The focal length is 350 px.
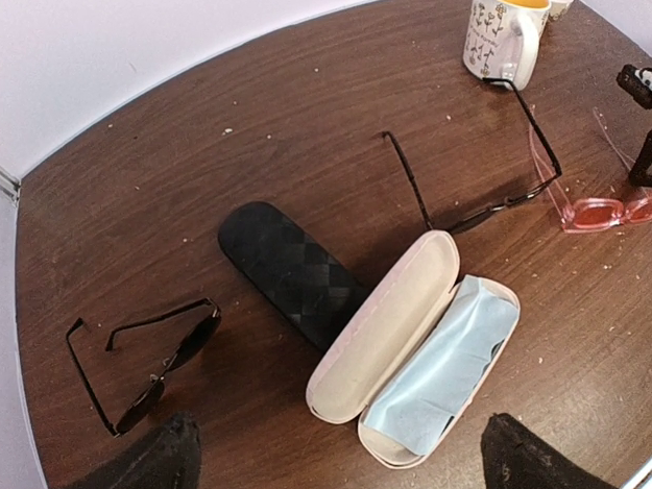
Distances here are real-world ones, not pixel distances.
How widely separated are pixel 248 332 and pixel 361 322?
112 mm

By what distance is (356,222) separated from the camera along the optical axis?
1.042 ft

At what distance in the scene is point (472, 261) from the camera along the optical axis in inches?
11.36

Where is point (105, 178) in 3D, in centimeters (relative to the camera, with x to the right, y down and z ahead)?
(-28.6, -8.7, 39.1)

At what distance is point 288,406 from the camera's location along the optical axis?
259 mm

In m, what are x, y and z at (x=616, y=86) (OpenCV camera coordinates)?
(0.429, -0.243, 0.363)

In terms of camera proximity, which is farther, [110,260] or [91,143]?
[91,143]

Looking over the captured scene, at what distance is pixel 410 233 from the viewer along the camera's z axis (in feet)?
1.01

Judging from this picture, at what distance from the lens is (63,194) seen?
1.300ft

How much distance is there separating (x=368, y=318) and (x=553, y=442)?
0.638 ft

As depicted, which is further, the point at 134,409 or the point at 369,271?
the point at 369,271

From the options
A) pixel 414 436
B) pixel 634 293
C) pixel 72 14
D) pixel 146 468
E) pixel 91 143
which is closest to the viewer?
pixel 146 468

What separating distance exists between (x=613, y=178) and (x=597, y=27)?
1.293 ft

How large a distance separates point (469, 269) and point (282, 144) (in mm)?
230

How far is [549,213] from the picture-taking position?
29.7cm

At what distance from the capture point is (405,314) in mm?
251

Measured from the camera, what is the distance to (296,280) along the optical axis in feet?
0.86

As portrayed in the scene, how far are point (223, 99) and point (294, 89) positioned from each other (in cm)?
9.4

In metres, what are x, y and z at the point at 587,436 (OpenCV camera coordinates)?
(0.222, 0.161, 0.209)

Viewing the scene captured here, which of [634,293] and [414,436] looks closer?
[414,436]

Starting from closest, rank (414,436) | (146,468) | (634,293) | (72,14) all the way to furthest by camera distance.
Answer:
(146,468), (414,436), (634,293), (72,14)

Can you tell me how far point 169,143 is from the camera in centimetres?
39.6

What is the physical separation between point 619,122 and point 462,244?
316 mm
